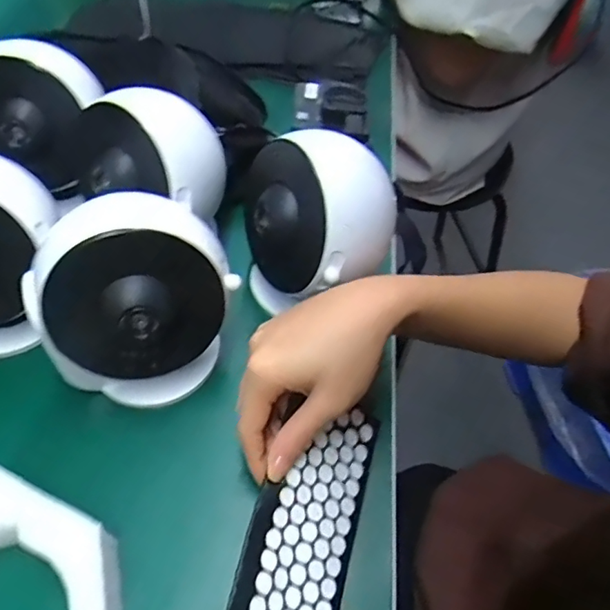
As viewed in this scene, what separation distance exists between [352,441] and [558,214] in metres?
1.29

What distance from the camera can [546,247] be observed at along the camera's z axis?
4.955 feet

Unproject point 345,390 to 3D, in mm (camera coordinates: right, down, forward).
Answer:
(20, 43, 265)

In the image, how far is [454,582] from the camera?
0.38 meters

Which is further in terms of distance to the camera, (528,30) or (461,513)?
(528,30)

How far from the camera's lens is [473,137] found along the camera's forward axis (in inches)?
33.04

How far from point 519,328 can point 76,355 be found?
26.8 cm

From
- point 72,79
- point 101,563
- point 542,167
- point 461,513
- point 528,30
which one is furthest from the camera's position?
point 542,167

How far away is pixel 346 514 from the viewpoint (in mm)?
293

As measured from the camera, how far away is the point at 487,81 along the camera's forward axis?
2.247ft

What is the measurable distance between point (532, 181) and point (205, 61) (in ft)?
3.28

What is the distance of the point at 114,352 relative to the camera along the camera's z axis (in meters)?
0.30

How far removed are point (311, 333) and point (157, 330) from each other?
9.4 cm

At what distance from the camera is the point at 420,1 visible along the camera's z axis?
70.6 cm

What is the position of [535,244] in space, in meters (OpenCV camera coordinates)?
(0.646, -0.169, 1.469)

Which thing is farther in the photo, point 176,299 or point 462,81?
point 462,81

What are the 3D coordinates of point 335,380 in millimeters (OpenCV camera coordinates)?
(15, 38, 263)

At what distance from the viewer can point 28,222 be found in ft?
1.01

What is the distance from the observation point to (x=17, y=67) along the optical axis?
36.5cm

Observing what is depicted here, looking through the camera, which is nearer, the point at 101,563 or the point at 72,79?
the point at 101,563

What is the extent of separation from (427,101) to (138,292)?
2.014ft

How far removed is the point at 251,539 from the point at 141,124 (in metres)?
0.25

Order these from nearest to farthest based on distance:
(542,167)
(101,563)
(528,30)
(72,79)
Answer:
1. (101,563)
2. (72,79)
3. (528,30)
4. (542,167)
